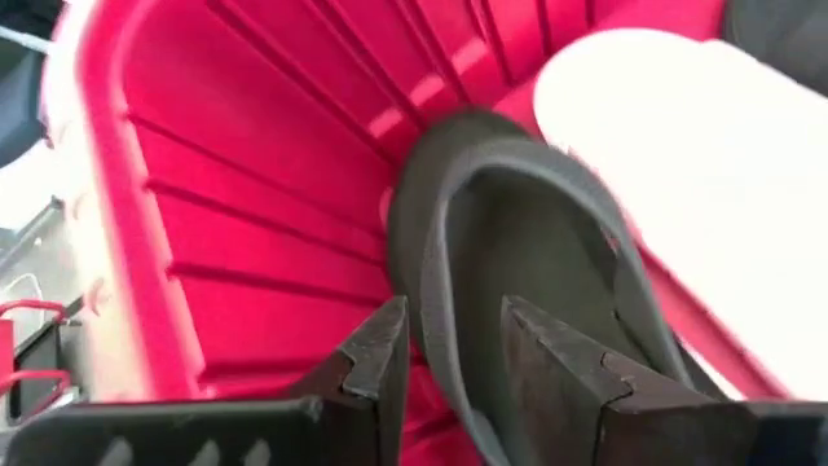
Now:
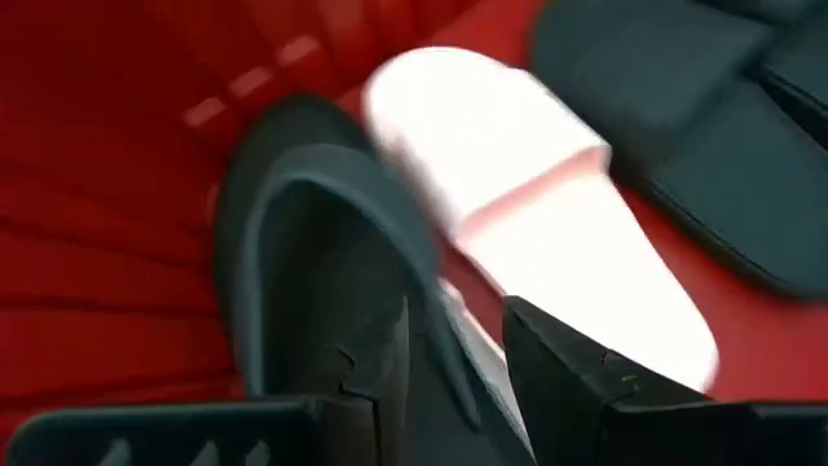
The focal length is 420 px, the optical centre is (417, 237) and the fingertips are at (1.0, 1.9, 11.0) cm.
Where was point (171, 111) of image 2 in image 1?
[358, 121]
